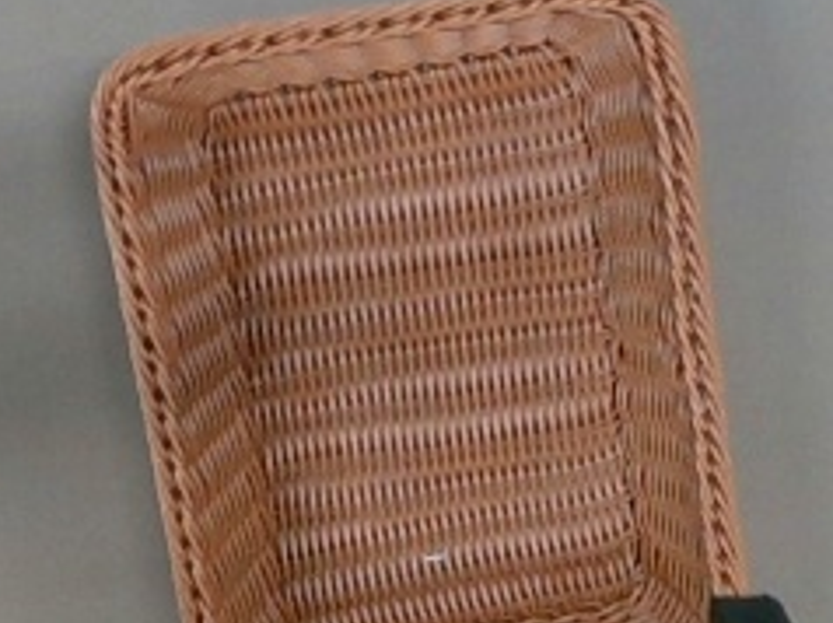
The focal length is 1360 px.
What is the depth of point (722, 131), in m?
0.610
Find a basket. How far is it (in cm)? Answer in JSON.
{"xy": [411, 267], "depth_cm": 62.5}
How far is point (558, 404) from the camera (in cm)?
63.4
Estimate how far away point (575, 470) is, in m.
0.639
